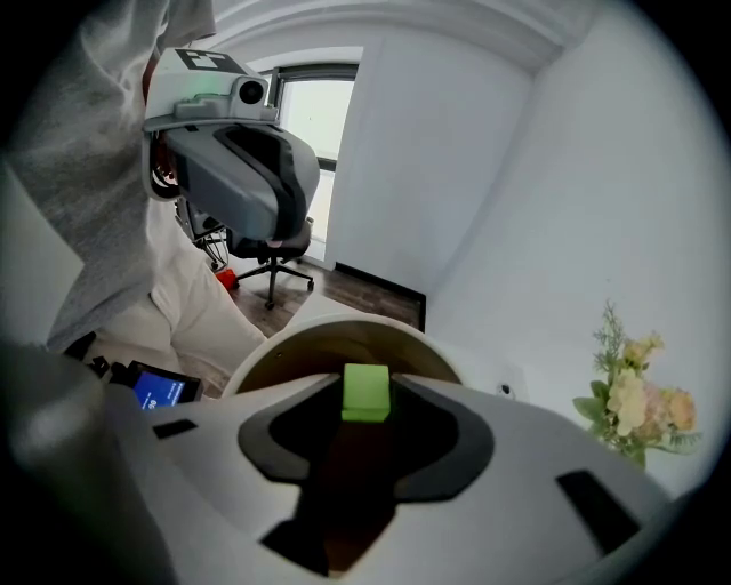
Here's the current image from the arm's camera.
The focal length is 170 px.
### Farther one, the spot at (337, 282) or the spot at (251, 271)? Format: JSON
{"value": "spot at (337, 282)"}

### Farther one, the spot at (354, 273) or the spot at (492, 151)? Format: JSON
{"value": "spot at (354, 273)"}

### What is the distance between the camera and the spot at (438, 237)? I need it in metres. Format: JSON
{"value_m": 1.18}

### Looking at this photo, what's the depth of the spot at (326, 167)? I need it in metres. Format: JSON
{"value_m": 1.28}

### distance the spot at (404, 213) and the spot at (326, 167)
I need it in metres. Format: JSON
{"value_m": 0.82}

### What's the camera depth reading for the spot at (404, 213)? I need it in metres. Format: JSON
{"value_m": 1.16}

